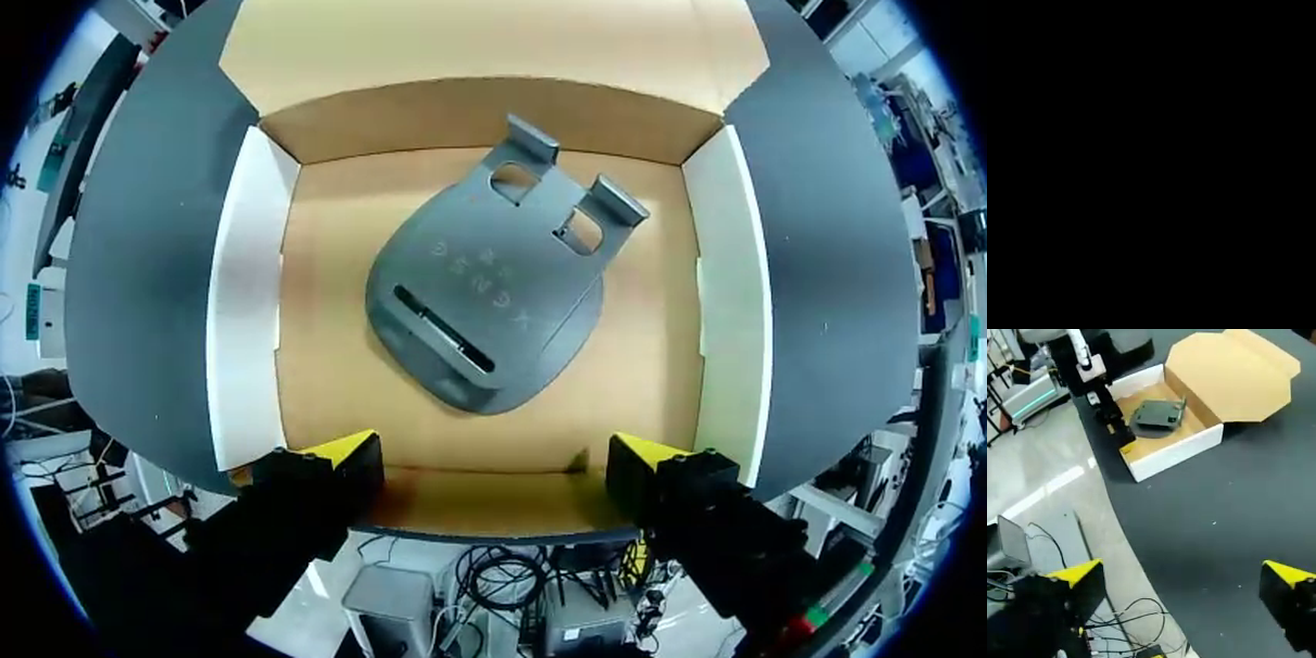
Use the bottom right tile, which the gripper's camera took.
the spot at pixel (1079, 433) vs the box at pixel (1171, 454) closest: box at pixel (1171, 454)
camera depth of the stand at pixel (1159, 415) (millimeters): 350
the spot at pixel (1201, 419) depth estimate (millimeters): 352
